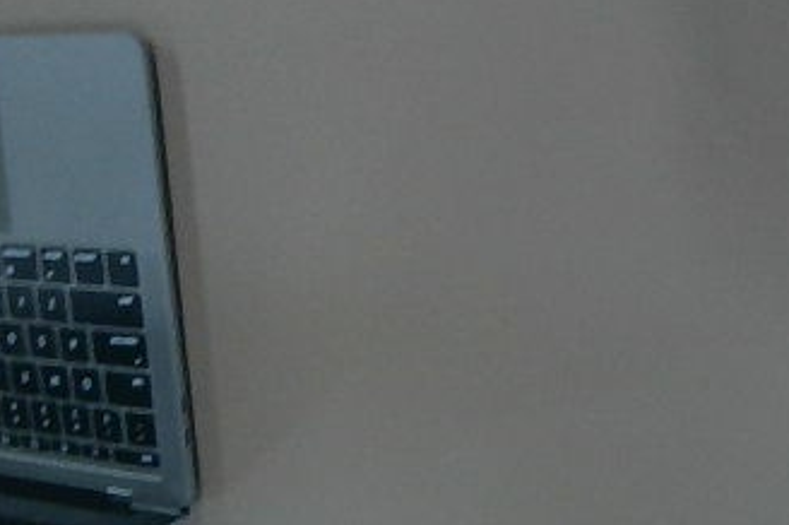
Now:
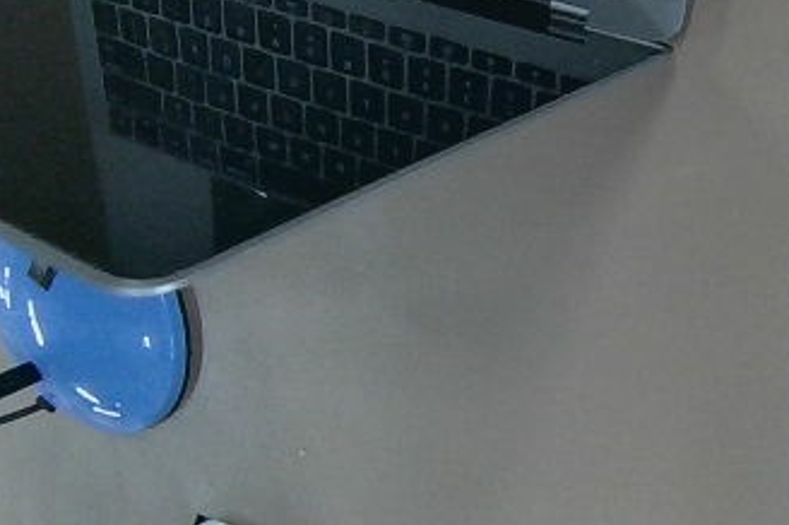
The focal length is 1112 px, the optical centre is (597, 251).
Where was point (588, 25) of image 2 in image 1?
[133, 503]
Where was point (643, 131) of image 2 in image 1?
out of view
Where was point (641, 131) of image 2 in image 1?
out of view
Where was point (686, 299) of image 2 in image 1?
out of view
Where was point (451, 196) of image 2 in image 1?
out of view
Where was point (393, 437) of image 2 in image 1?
out of view
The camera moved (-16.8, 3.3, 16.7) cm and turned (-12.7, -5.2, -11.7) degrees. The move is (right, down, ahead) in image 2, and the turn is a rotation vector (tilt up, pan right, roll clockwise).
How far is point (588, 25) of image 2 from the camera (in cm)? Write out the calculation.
Match in image 1: (133, 503)
Lens distortion: small
With the camera's turn undone = (133, 503) rotated by (12.7, 5.2, 11.7) degrees = (239, 166)
Shift in x = 239 - 588 = -349 px
Pixels from centre = 239 - 597 = -358 px
Depth = (focal length * move right - pixels from centre * move ahead) / shift = (1112 * (-16.8) - (-358) * 16.7) / (-349) = (-18681.6 - (-5978.6)) / (-349) = -12703 / (-349) = 36.4 cm
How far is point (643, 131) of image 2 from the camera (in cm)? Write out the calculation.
Match in image 1: out of view, so can't triangulate
Depth by eye: about 37.6 cm
